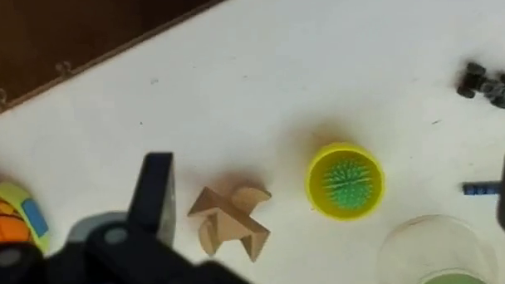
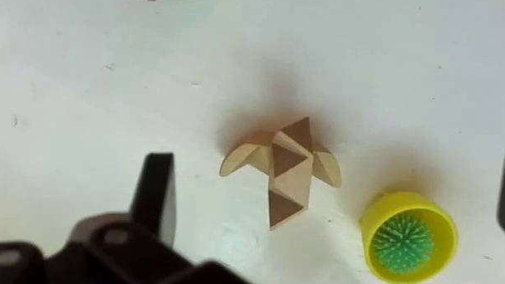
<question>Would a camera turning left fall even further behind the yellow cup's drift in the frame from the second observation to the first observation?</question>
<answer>no</answer>
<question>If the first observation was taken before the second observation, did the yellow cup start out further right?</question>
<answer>no</answer>
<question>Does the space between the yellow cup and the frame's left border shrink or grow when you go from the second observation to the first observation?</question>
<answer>shrink</answer>
